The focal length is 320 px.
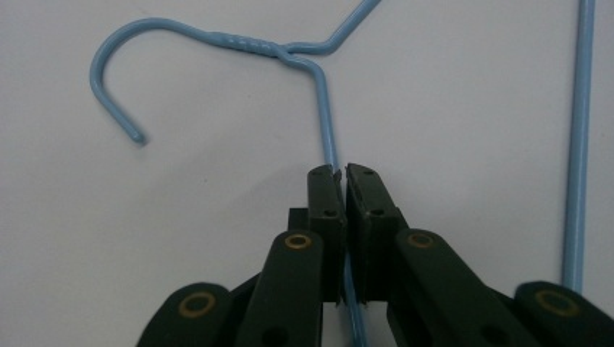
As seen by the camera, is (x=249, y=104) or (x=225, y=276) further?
(x=249, y=104)

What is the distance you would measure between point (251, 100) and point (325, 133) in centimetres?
3.4

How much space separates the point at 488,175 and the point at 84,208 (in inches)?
5.98

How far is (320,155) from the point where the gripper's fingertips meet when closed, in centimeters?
1.6

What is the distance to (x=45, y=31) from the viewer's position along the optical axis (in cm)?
15.2

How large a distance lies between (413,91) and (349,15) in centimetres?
4.7

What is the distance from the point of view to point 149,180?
4.82 inches

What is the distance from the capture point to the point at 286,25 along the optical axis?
0.459 feet

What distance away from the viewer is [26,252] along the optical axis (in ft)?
0.39

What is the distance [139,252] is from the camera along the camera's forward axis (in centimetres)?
11.4

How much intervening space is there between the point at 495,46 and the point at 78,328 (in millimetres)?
189

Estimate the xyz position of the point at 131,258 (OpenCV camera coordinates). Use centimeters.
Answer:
(-6.4, 3.1, 11.3)

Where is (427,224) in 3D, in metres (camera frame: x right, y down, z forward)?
(0.041, 0.018, 0.108)

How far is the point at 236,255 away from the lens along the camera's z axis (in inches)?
4.35

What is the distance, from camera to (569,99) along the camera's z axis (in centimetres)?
11.8

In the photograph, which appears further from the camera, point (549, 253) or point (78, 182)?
point (78, 182)

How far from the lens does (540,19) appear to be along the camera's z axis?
0.426 feet

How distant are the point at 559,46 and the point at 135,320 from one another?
0.624ft

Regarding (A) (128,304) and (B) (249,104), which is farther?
(B) (249,104)

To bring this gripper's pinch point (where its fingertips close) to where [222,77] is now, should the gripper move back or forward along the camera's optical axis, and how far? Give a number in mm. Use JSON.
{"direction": "forward", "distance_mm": 21}

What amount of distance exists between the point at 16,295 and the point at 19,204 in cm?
3.5

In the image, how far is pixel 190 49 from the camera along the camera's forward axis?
0.461 feet

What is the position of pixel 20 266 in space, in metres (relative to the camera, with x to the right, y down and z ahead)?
(-0.106, 0.035, 0.116)

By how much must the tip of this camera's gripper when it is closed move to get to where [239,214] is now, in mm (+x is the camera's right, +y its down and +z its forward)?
(-34, 8, 1)

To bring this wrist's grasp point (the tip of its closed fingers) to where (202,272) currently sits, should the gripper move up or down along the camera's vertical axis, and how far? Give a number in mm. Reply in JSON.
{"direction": "down", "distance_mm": 27}
